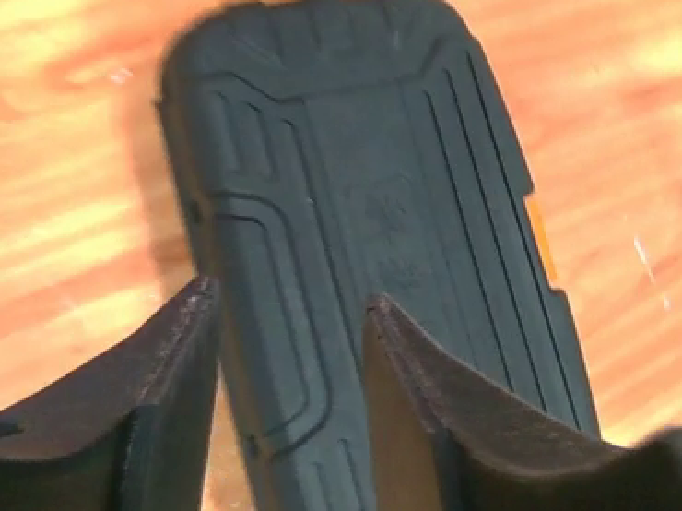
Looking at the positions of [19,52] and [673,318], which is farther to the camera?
[673,318]

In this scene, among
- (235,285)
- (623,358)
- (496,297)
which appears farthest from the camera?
(623,358)

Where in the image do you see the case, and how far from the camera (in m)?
(373,246), 0.279 m

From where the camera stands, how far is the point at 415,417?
0.084 metres

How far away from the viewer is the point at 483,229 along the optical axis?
11.68 inches

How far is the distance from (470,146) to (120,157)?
0.154 m

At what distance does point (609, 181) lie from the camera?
1.318 ft

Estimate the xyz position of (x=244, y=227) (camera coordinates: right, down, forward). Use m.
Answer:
(-0.036, -0.010, 0.264)

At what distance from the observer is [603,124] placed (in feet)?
1.332

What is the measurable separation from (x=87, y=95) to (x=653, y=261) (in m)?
0.308

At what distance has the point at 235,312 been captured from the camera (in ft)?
0.864

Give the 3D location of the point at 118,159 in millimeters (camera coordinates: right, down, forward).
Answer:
(-100, -43, 318)

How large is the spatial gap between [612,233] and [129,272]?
0.836ft

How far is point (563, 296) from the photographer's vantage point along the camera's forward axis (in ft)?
1.015

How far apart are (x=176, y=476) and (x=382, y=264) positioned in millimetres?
186

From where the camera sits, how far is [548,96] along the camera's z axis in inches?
15.61

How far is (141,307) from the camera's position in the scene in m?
0.313

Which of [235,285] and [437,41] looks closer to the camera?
[235,285]
